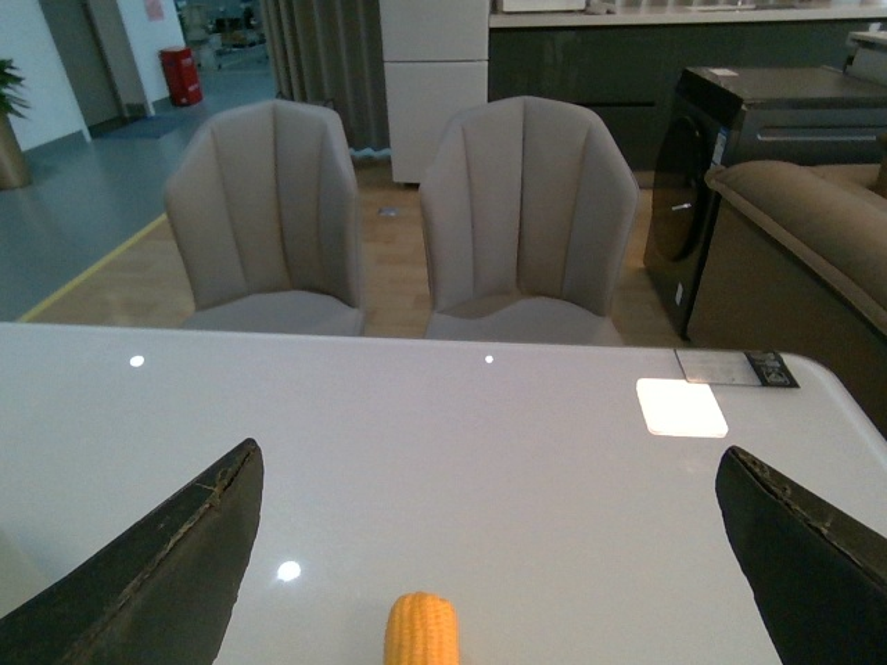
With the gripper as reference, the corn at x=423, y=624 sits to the left.
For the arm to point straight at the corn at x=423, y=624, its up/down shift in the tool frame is 27.3 centimeters down.
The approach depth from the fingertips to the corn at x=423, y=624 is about 14.3 centimeters.
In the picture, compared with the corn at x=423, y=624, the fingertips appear higher.
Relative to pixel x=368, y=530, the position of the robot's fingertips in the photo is higher.
